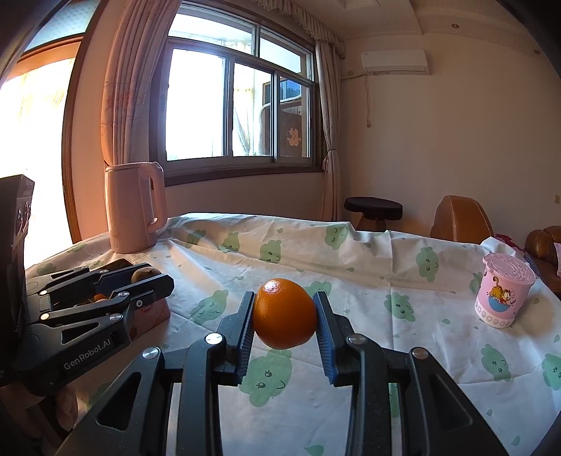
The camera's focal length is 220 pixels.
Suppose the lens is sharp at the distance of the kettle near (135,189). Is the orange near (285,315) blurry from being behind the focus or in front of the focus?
in front of the focus
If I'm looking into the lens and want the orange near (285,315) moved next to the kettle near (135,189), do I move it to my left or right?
right
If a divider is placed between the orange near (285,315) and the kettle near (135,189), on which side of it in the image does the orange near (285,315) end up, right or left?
right
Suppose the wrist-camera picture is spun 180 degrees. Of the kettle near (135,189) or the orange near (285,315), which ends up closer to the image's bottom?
the kettle
